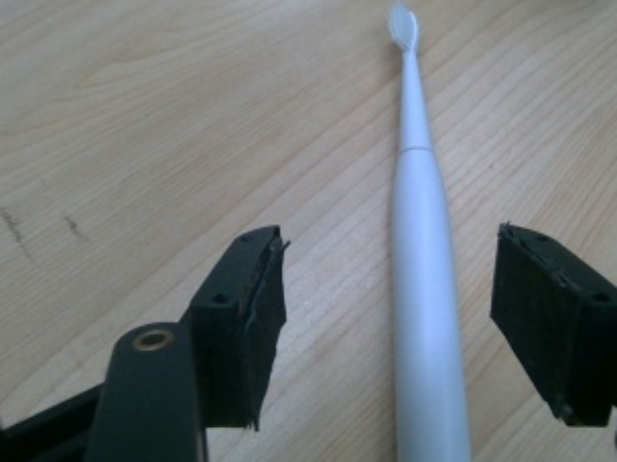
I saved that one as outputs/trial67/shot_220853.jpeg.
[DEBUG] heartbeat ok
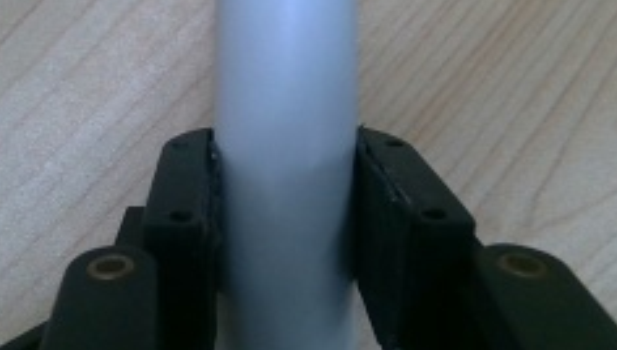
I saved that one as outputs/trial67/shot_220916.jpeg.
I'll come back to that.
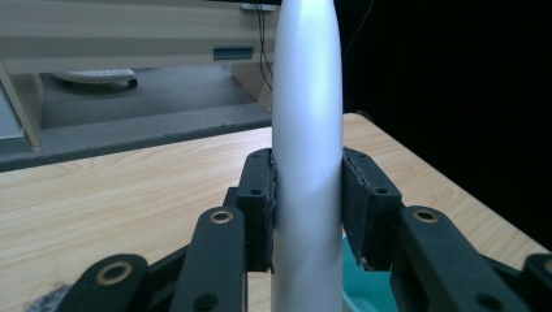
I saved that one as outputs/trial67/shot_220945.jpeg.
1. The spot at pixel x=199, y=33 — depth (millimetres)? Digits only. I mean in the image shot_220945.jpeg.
1225
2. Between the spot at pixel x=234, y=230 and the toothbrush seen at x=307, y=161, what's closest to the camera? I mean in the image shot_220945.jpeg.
spot at pixel x=234, y=230
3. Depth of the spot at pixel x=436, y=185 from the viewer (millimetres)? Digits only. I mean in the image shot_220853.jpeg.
182
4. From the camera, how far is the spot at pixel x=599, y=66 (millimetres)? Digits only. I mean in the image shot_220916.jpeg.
123
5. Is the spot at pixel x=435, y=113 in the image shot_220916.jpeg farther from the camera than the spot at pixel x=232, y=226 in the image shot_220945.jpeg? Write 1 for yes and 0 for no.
1
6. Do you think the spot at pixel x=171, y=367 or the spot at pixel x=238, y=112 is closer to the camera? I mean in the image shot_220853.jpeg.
spot at pixel x=171, y=367
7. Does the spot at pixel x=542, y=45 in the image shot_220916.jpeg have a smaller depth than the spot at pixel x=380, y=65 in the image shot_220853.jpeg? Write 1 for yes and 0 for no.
1
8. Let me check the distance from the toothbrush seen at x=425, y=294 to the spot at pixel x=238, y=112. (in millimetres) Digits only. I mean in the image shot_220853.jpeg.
125
